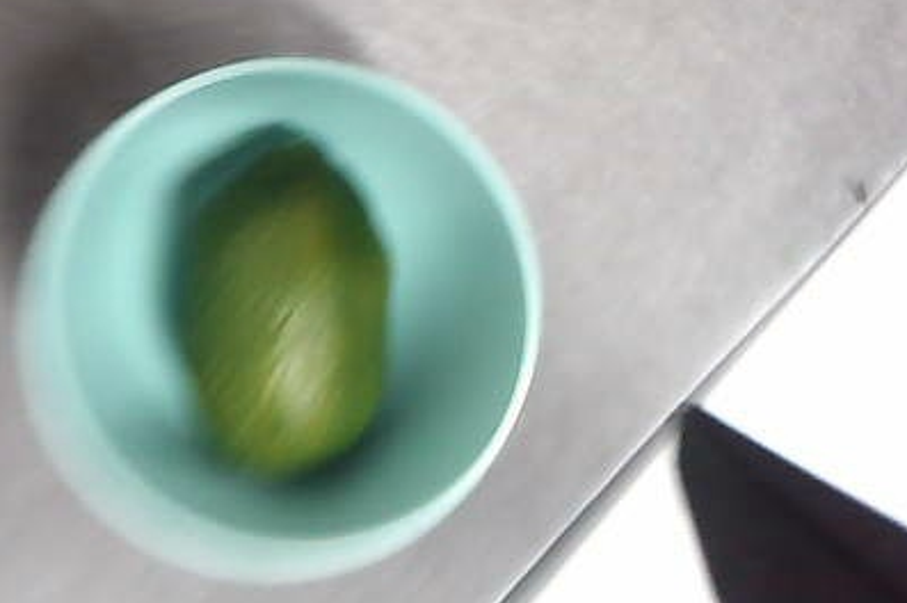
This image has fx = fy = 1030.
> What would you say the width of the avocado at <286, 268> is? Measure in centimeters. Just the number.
5.4
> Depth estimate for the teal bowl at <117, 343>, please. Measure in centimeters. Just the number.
27.2
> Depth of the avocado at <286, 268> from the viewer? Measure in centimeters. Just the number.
25.7
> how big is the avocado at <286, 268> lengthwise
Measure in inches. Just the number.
3.5
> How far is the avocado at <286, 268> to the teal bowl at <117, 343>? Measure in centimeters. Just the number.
5.2
